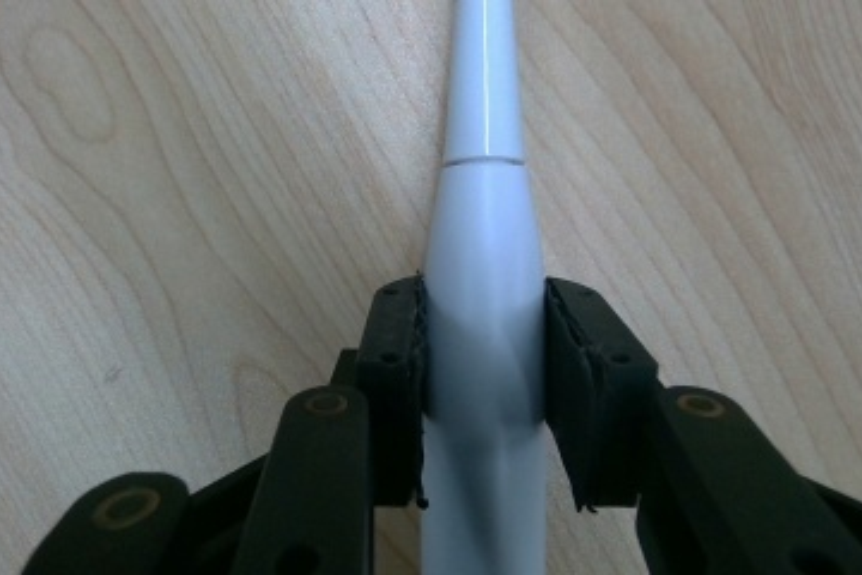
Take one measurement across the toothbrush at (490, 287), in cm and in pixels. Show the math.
True size ~ 2.0 cm
Endpoints: (427, 287), (542, 287)
Apparent size = 542 - 427 = 115 px
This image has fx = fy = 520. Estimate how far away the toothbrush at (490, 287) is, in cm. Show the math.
Distance = focal length * true size / apparent size = 520 * 2.0 / 115 = 9.0 cm
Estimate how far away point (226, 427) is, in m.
0.112
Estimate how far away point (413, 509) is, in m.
0.096
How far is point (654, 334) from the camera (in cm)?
11.9
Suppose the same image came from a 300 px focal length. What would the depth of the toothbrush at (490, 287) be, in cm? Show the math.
Distance = focal length * true size / apparent size = 300 * 2.0 / 115 = 5.2 cm
